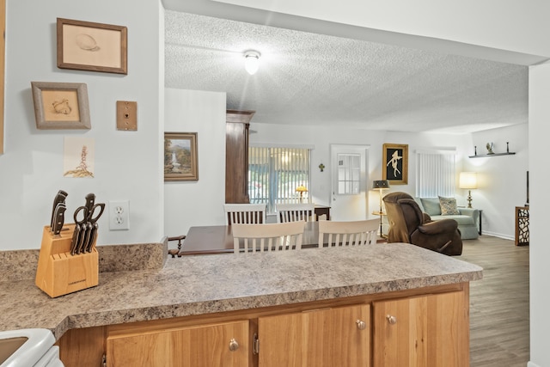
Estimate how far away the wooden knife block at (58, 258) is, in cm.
90.7
